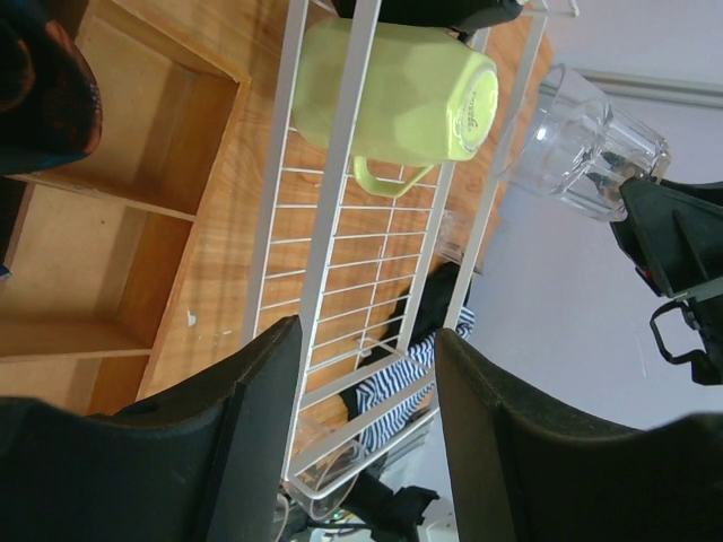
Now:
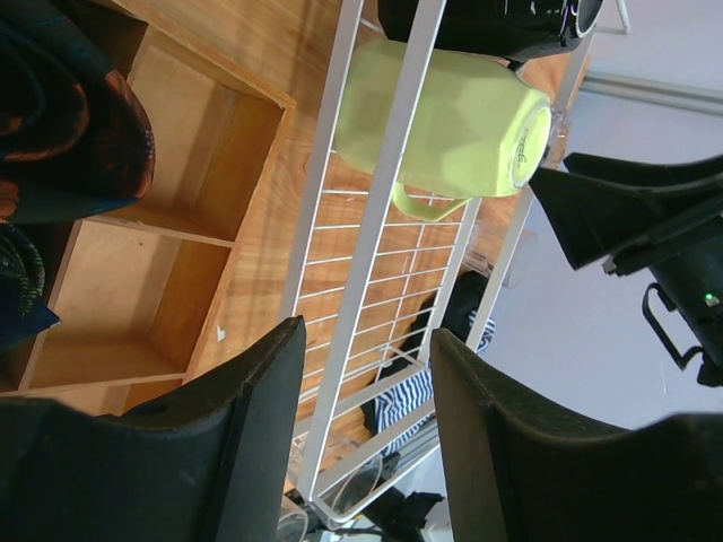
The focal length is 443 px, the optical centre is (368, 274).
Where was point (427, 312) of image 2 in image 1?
[403, 299]
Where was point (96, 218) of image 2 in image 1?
[48, 181]
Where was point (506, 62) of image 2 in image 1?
[454, 34]
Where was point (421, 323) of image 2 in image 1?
[399, 312]
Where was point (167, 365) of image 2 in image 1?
[133, 342]
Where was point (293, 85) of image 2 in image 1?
[251, 68]
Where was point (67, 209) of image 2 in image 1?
[16, 163]
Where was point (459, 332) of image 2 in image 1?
[437, 321]
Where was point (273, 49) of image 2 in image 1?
[230, 31]
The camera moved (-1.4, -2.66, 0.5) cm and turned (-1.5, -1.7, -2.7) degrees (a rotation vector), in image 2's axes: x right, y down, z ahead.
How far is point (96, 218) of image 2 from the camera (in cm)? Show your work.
Match in image 1: (48, 181)
Lens distortion: small
With the camera's turn undone = (48, 181) rotated by (1.5, 1.7, 2.7) degrees = (71, 156)
Parallax in y = 156 − 218 = -62 px
Pixels from centre = 156 − 274 = -118 px
Depth = (focal length × move down − pixels from centre × move ahead) ÷ parallax = (443 × (-2.66) − (-118) × 0.5) ÷ (-62) = (-1178.38 − (-59)) ÷ (-62) = -1119.38 ÷ (-62) = 18.1 cm
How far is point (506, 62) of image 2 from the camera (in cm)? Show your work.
Match in image 1: (454, 34)
Lens distortion: small
With the camera's turn undone = (454, 34) rotated by (1.5, 1.7, 2.7) degrees = (481, 22)
Parallax in y = 22 − 62 = -40 px
Pixels from centre = 22 − 274 = -252 px
Depth = (focal length × move down − pixels from centre × move ahead) ÷ parallax = (443 × (-2.66) − (-252) × 0.5) ÷ (-40) = (-1178.38 − (-126)) ÷ (-40) = -1052.38 ÷ (-40) = 26.3 cm
